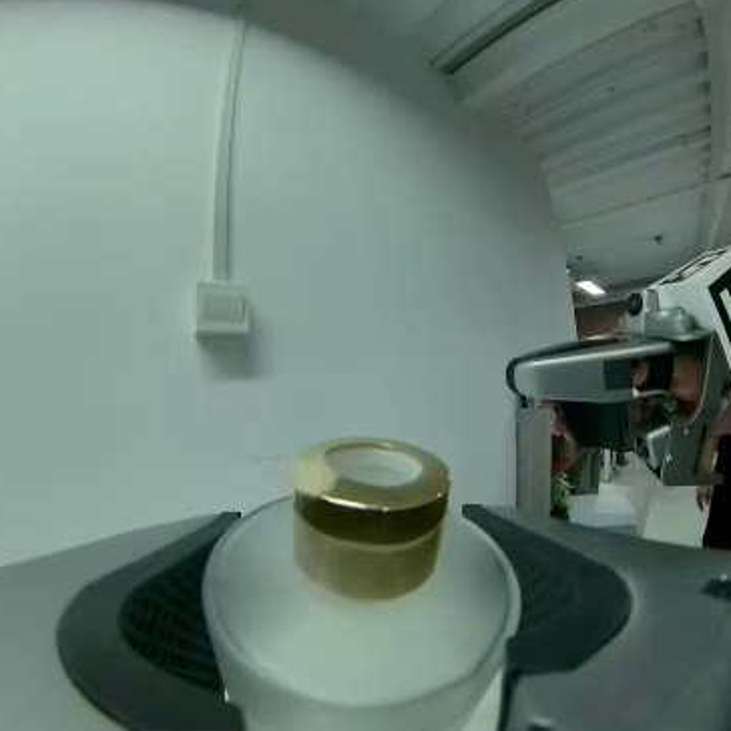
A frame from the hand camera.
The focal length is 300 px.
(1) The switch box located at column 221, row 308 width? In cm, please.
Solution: About 8.0 cm across.
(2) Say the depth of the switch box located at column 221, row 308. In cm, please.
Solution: Somewhere near 43.7 cm.
